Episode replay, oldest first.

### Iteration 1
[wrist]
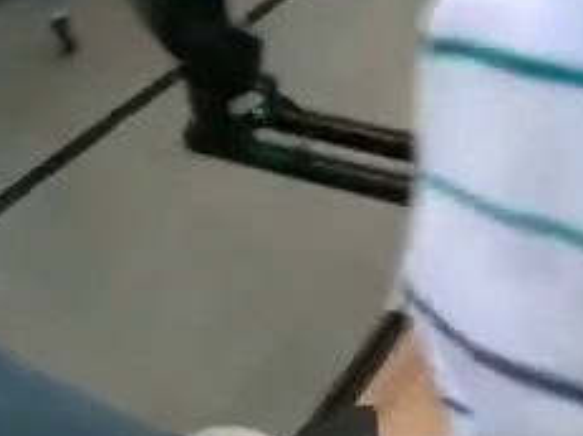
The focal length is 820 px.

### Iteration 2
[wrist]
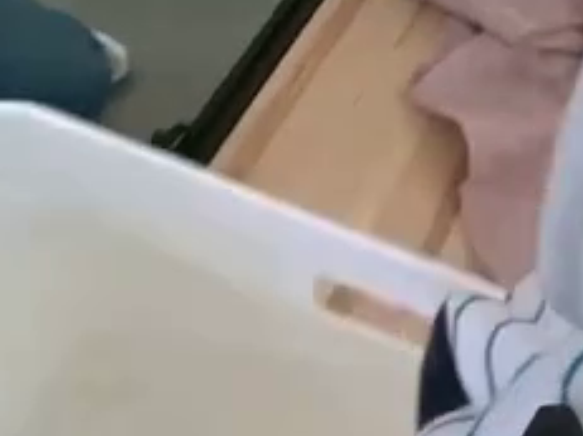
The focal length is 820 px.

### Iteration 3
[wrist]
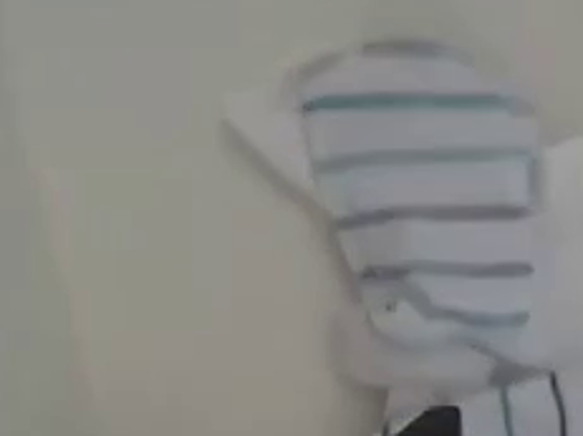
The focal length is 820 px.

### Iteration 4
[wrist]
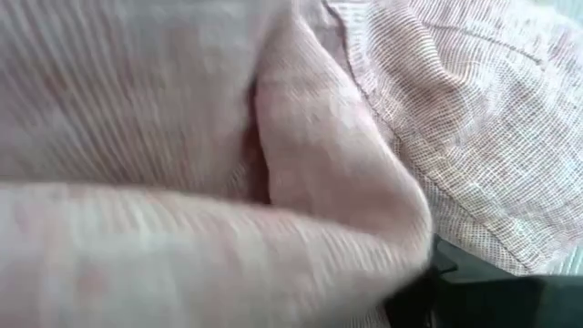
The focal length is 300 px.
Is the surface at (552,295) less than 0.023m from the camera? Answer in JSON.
{"answer": false}
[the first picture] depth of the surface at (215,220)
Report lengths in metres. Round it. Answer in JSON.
{"answer_m": 2.2}
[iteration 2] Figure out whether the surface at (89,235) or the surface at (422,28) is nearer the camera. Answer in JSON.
{"answer": "surface at (89,235)"}
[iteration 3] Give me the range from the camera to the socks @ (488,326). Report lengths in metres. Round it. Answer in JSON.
{"answer_m": 0.3}
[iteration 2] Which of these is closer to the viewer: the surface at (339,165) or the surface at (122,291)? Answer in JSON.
{"answer": "surface at (122,291)"}
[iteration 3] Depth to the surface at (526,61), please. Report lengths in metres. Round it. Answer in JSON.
{"answer_m": 0.3}
